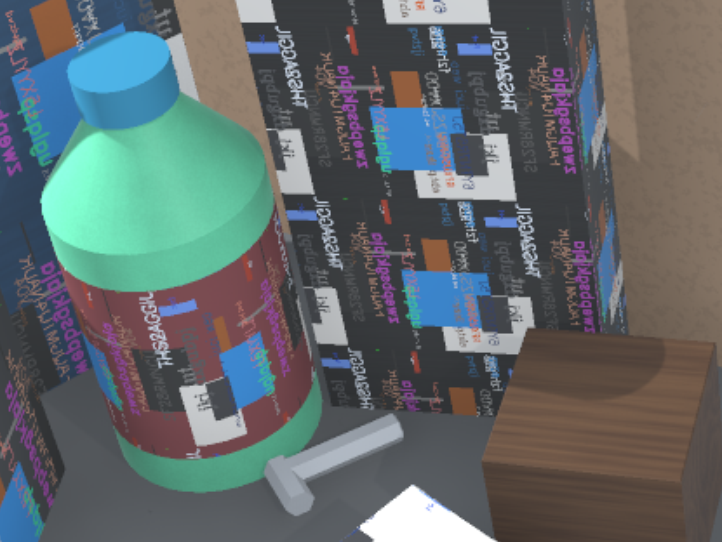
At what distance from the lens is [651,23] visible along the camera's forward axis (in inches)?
23.06

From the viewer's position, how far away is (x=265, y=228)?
24.13 inches

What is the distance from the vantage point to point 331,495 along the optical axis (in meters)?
0.643

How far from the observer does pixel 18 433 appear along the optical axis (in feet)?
2.077

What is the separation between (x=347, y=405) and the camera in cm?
67.1

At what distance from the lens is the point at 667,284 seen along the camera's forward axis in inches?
25.58

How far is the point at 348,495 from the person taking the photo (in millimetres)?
642

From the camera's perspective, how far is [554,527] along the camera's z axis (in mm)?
577

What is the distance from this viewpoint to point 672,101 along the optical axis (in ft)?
1.968
